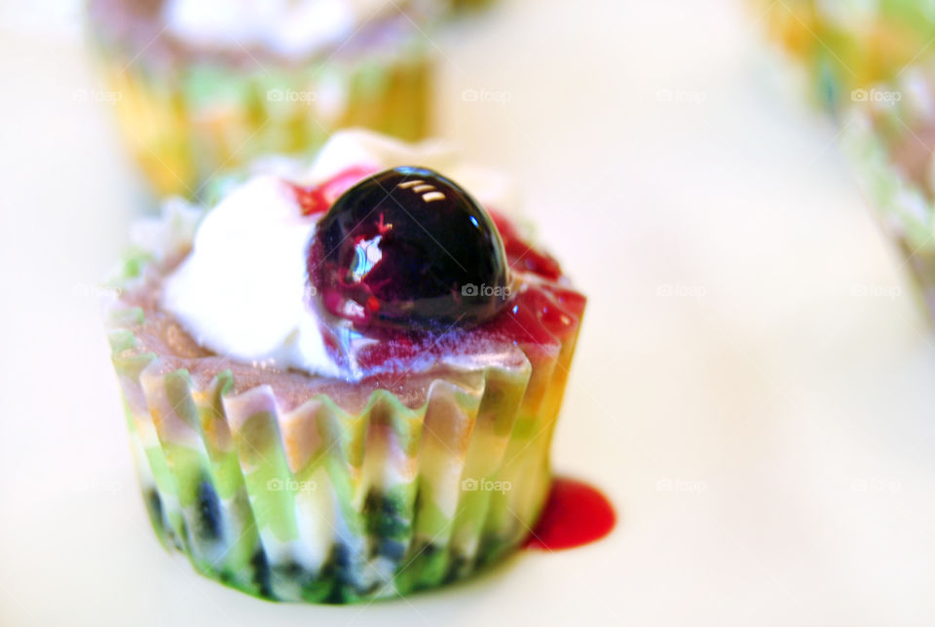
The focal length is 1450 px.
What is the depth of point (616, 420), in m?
0.17
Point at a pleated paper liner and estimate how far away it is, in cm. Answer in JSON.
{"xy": [331, 457], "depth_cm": 14.0}
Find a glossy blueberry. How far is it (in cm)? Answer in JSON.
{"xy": [407, 254], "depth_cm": 13.7}
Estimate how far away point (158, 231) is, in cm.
15.8
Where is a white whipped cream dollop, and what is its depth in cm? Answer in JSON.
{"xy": [273, 262], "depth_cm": 14.5}
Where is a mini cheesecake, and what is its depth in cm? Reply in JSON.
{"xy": [344, 377], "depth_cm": 14.1}
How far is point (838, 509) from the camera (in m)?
0.16
